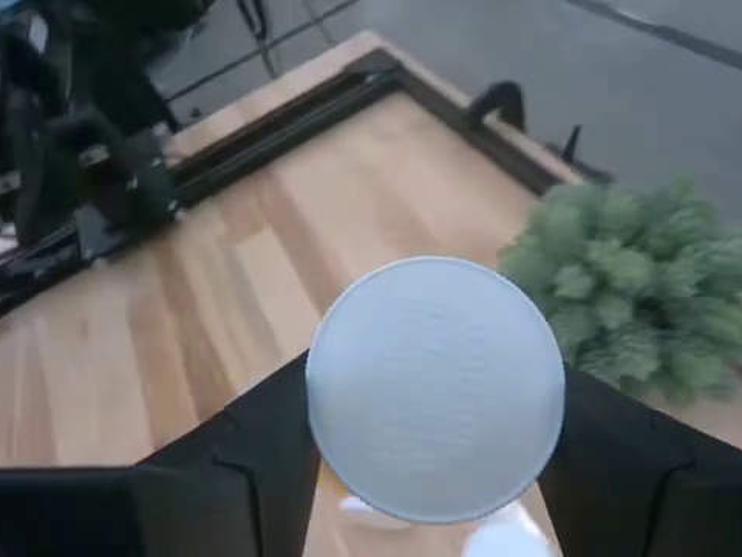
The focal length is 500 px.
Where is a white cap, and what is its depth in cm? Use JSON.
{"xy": [436, 370], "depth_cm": 8.4}
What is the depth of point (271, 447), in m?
0.066
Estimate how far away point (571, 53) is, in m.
1.912
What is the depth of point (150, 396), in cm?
44.7
